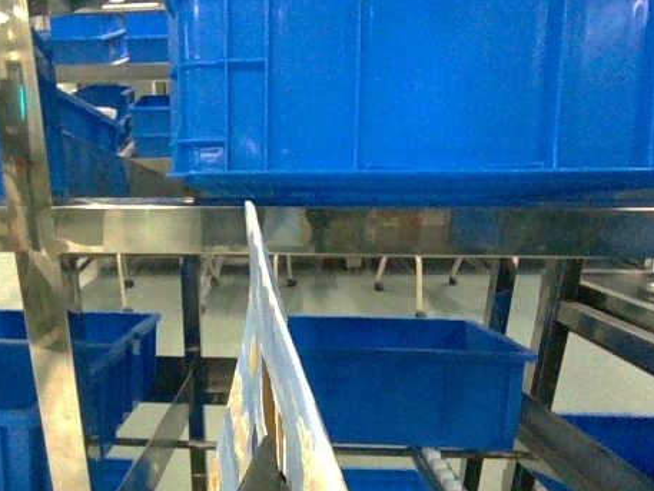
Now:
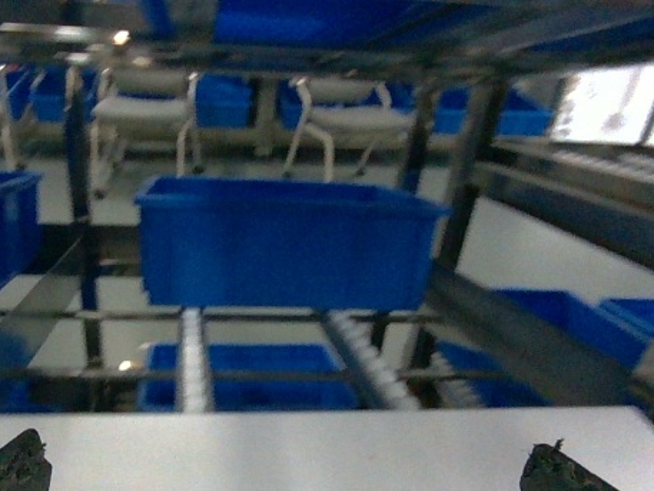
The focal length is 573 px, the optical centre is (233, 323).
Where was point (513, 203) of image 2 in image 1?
[602, 345]
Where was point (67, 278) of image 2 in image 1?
[181, 407]
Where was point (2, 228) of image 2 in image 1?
[130, 367]
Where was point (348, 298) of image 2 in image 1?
[441, 438]
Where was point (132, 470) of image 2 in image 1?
out of view
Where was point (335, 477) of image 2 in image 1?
out of view
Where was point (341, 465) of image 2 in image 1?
out of view
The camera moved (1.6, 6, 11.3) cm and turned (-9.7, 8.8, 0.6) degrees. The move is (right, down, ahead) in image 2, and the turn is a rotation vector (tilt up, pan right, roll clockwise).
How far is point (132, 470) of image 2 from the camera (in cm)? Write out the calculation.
Same point in image 1: out of view, so can't triangulate
Depth: about 43.0 cm
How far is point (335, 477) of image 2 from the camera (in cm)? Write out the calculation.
Same point in image 1: out of view, so can't triangulate
Depth: about 43.1 cm
